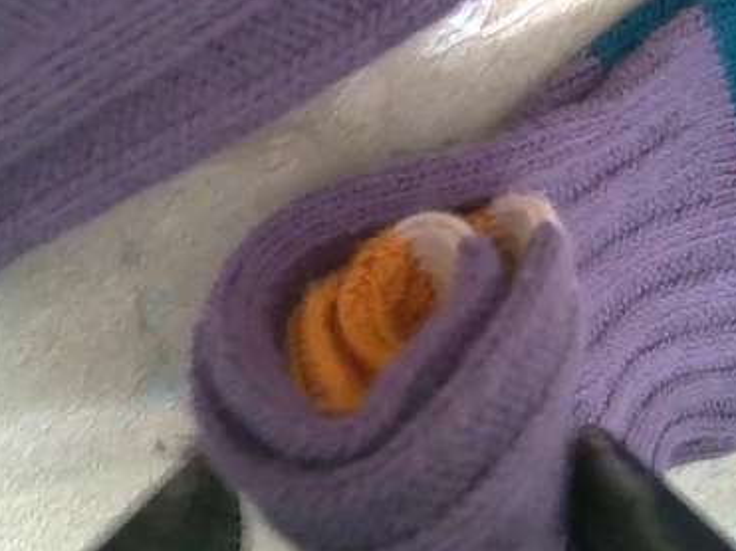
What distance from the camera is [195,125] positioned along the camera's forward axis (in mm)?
67

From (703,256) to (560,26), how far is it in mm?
41

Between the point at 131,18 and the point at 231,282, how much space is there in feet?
0.10

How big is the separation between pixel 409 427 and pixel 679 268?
56 millimetres

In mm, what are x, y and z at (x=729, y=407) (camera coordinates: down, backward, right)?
(22, -131, 61)

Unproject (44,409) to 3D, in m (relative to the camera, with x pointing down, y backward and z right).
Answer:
(0.016, -0.097, -0.039)

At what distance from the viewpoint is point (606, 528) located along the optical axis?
0.08m

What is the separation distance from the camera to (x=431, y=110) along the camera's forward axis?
8.9cm

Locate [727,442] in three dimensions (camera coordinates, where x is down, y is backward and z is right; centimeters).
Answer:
(2.9, -13.7, 6.3)

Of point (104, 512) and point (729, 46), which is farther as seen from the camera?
point (104, 512)

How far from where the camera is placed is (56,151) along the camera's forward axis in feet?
0.22

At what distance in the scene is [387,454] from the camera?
0.07m

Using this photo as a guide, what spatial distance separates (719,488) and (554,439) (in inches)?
4.30

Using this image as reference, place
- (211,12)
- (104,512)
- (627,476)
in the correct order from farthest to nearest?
(104,512), (627,476), (211,12)

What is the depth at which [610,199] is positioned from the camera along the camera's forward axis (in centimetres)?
9.6

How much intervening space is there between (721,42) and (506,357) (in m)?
0.05

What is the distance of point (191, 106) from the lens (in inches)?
2.60

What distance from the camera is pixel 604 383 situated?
0.11m

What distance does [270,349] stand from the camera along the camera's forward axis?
0.261 ft

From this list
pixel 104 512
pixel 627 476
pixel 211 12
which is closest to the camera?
pixel 211 12

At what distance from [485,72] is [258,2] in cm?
3.6

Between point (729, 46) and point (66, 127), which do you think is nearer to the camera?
point (66, 127)
